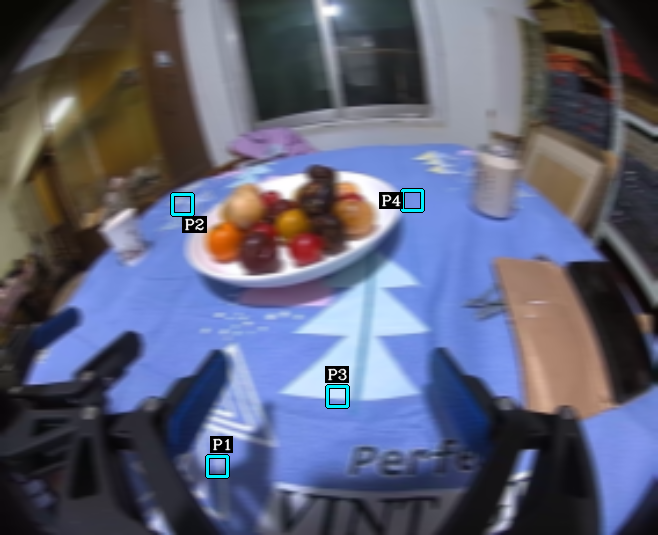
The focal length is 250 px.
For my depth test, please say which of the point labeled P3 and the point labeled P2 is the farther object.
the point labeled P2

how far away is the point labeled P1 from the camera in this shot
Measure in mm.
about 120 mm

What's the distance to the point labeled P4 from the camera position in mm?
about 337 mm

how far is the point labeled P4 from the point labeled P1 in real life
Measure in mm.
about 372 mm

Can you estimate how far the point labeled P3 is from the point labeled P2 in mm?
about 563 mm

